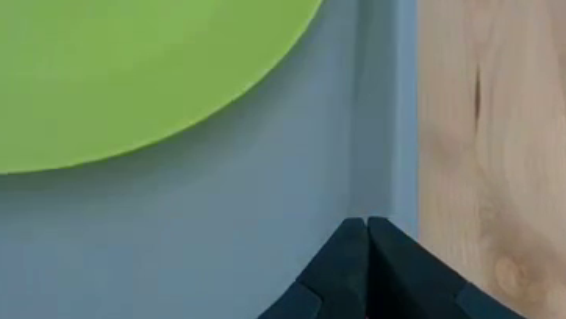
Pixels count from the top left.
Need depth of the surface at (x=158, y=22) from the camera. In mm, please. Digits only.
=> 210
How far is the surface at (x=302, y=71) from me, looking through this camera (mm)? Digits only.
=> 216
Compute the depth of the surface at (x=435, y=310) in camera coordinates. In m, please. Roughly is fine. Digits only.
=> 0.07
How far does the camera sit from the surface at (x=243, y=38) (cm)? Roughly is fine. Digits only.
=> 20
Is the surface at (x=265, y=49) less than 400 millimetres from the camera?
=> Yes
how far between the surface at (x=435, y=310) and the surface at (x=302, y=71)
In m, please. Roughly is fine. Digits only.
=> 0.16
